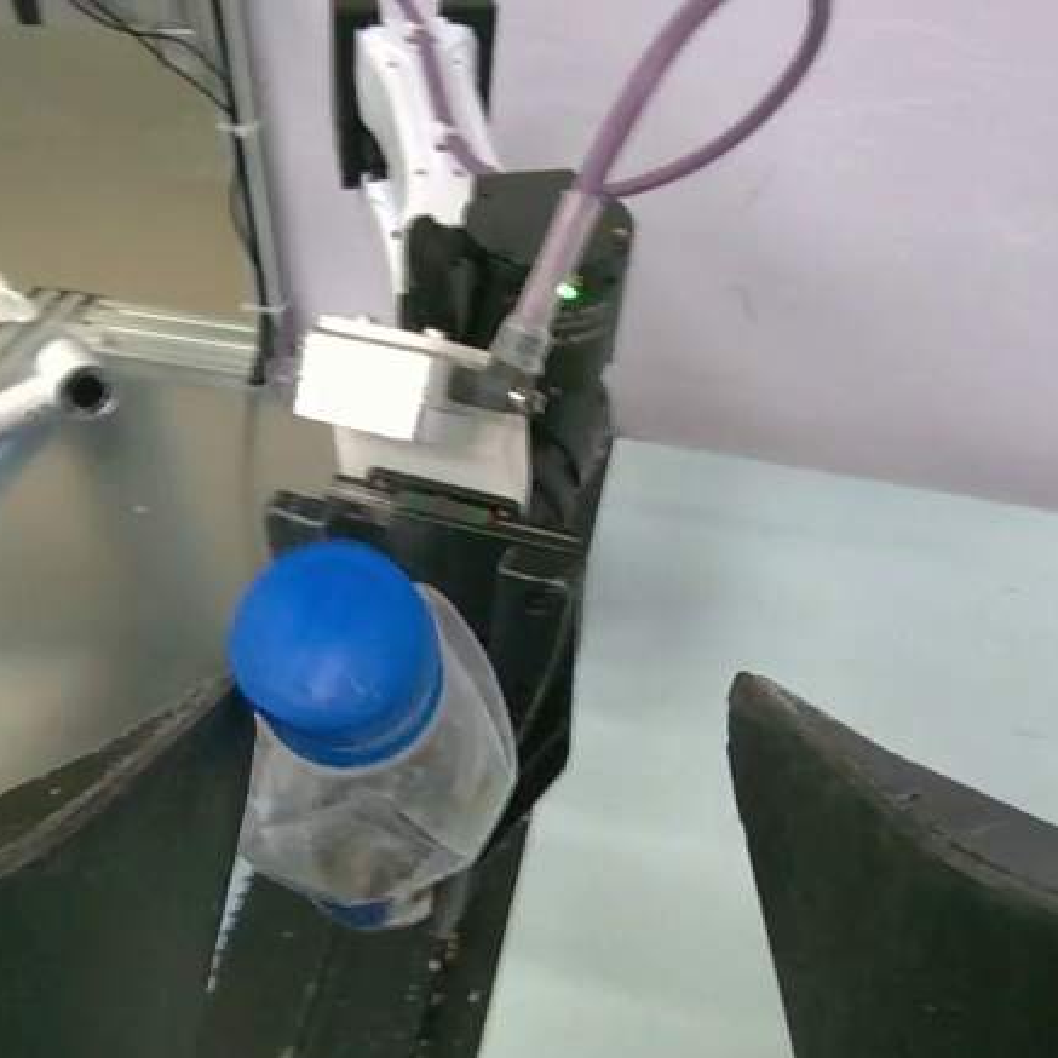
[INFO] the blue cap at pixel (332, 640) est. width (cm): 4
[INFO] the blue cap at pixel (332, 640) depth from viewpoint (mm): 136
